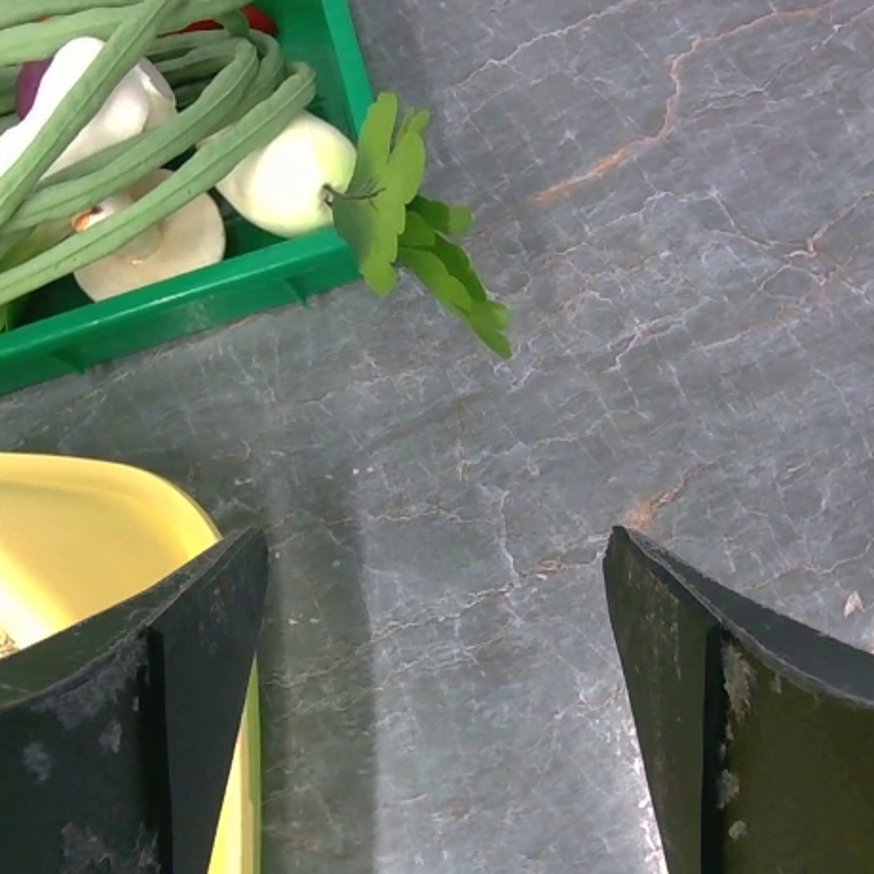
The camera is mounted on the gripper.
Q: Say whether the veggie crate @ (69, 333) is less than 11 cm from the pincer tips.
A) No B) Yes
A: A) No
